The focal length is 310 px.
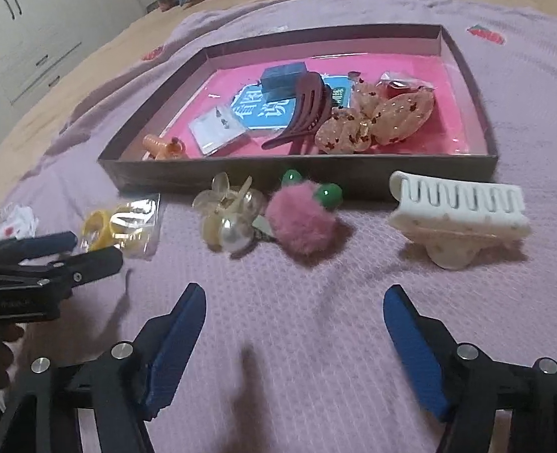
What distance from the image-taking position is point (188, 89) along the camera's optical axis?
0.34m

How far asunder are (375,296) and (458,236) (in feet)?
0.17

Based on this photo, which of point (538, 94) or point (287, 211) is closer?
point (287, 211)

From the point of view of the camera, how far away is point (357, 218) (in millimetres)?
174

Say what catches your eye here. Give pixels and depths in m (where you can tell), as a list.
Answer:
- pink fuzzy clip [305,221]: 0.150 m
- clear bag [118,229]
- pearl clip [228,214]: 0.178 m
- shallow brown box [247,173]: 0.185 m

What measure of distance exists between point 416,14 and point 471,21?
89 mm

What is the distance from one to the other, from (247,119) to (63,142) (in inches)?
13.52

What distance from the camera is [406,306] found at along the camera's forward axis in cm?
9.7

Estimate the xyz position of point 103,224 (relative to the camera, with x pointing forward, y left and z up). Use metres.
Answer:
(0.217, 0.141, 0.000)

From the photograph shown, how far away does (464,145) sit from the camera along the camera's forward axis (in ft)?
0.60

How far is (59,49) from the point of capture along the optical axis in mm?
1561

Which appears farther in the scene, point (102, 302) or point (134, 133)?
point (134, 133)

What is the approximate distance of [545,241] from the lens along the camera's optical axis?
124mm

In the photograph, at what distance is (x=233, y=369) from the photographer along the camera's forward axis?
14.0 centimetres

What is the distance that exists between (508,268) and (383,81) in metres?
0.14

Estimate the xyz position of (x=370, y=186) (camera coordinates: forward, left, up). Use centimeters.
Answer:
(16.8, -5.2, 2.2)

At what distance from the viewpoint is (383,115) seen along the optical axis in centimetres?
17.9

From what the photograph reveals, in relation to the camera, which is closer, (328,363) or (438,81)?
(328,363)
